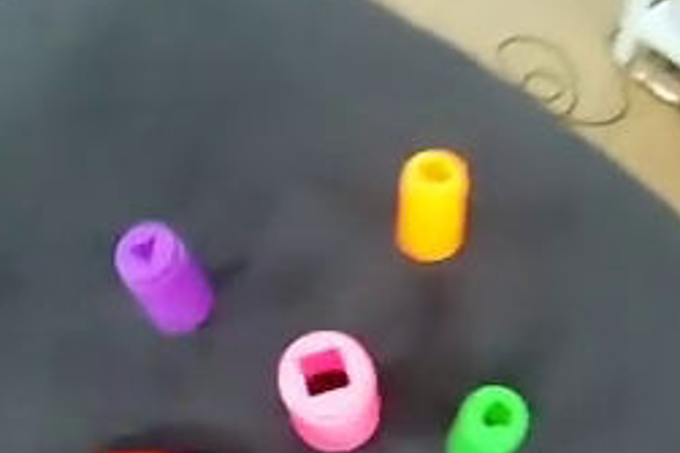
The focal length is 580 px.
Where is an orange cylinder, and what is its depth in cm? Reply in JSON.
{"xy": [432, 204], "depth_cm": 25.8}
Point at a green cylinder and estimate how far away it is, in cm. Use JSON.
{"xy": [486, 432], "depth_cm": 20.8}
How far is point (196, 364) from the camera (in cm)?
27.2
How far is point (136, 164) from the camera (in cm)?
33.2
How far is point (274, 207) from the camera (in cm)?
31.0
